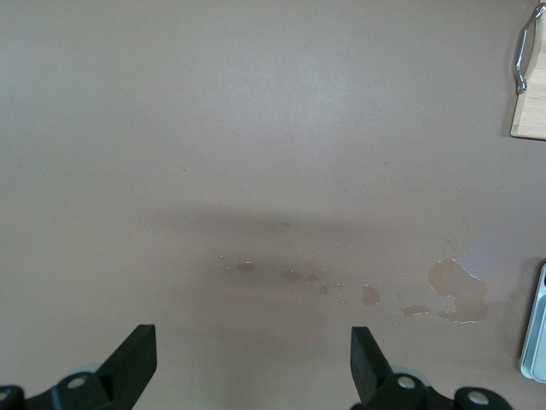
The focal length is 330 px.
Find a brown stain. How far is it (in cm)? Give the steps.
Location: (450, 279)
Endpoints: (443, 295), (485, 284)
Size in pixels = sqrt((485 - 443)**2 + (295 - 284)**2) = 43 px
Real size ~ 6.9 cm
Distance = focal length * real size / size in pixels = 330 * 6.9 / 43 = 53.0 cm
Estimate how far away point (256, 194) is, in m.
0.517
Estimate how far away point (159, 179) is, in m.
0.518
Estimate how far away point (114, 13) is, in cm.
47.5
